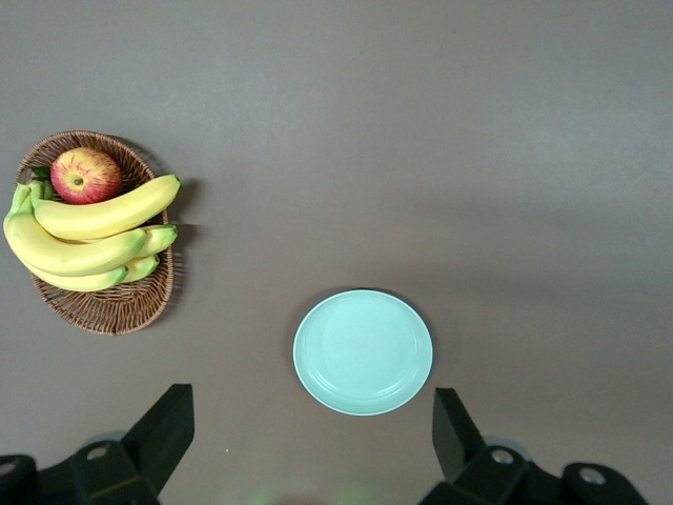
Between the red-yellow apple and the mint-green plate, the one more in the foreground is the red-yellow apple.
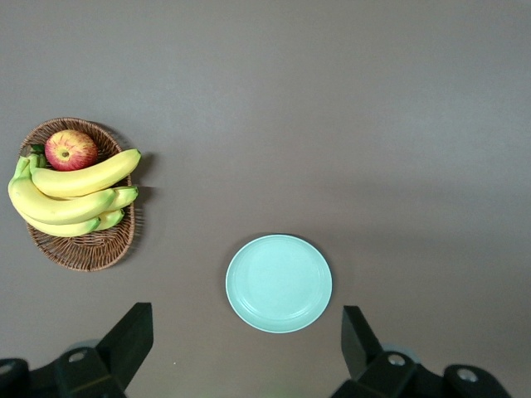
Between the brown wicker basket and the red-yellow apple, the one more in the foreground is the red-yellow apple.
